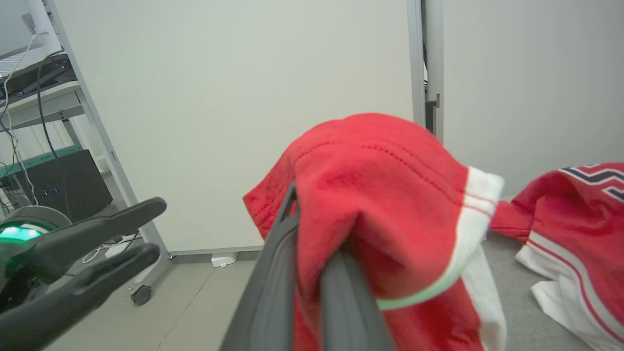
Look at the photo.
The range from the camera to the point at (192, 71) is 0.669 m.
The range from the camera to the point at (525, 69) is 0.549 m.
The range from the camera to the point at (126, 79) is 0.707 m.
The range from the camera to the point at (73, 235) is 0.123 m.
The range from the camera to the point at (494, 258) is 0.277 m.
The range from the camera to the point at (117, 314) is 0.789 m.
